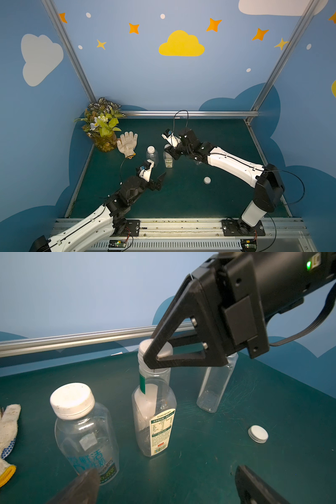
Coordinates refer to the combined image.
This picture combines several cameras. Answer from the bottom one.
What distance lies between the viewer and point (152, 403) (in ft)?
0.627

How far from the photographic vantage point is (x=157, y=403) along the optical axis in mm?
192

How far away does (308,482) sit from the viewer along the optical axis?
9.86 inches

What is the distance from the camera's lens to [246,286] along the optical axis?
0.087m

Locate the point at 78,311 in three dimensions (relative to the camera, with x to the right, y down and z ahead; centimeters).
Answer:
(-28.4, -19.5, 46.3)

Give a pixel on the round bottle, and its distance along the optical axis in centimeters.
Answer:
(86,439), 14.4 centimeters

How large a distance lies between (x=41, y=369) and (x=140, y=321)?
0.367 metres

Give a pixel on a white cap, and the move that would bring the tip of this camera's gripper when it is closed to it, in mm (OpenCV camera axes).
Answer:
[72, 400], offset (-90, -38, 41)

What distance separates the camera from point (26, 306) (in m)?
0.396

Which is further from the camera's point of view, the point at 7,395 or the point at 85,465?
the point at 7,395

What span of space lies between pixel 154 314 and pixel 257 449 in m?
0.552

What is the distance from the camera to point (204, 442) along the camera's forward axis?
29.2 centimetres

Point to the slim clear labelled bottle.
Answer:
(153, 422)

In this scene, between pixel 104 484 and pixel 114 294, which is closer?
pixel 104 484

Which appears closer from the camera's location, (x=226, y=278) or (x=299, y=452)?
(x=226, y=278)

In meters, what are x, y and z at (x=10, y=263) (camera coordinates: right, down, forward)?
(-0.371, -0.252, 0.352)

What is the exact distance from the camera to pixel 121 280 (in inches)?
19.15

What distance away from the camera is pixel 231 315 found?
0.318 feet

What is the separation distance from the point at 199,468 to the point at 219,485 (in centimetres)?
4.1

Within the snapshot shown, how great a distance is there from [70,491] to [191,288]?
12.9 centimetres
